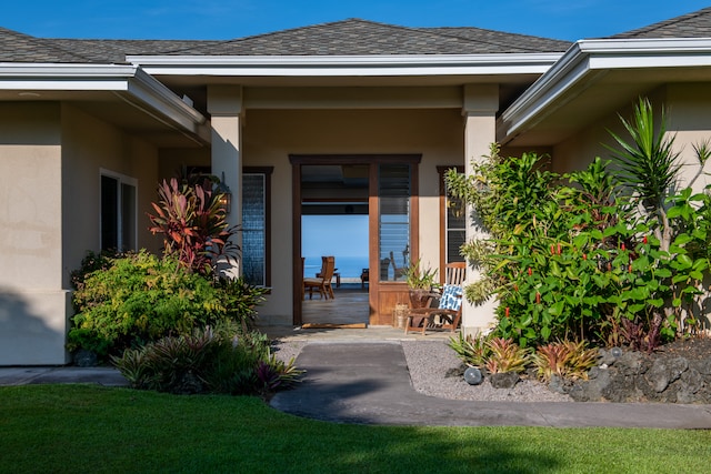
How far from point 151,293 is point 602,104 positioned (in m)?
5.32

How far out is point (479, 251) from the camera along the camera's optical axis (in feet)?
30.6

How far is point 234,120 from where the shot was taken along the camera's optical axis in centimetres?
980

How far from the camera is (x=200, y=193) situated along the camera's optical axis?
897 cm

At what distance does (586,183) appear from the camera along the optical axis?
298 inches

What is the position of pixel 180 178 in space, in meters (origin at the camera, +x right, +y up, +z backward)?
(-2.36, 0.80, -10.36)

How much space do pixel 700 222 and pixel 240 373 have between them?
427 cm

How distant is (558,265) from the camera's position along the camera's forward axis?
7105 mm

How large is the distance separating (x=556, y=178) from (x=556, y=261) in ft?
5.73

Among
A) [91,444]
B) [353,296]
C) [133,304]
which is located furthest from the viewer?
[353,296]

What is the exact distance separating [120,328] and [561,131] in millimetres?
6254

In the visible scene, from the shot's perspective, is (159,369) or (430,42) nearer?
(159,369)

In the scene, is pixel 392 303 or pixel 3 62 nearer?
pixel 3 62

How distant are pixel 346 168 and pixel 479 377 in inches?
354

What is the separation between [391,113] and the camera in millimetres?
11961

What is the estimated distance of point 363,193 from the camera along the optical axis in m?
20.9

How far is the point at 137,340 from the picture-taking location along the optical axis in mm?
8094

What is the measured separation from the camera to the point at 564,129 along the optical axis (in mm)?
10219

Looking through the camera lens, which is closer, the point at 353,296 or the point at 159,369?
the point at 159,369

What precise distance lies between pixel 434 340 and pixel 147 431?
5524 millimetres

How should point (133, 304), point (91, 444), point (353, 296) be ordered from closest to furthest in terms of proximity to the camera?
point (91, 444)
point (133, 304)
point (353, 296)

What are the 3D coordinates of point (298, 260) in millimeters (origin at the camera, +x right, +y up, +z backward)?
(-889, -362, -11914)

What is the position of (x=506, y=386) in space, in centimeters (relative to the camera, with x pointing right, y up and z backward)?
(136, -135, -692)
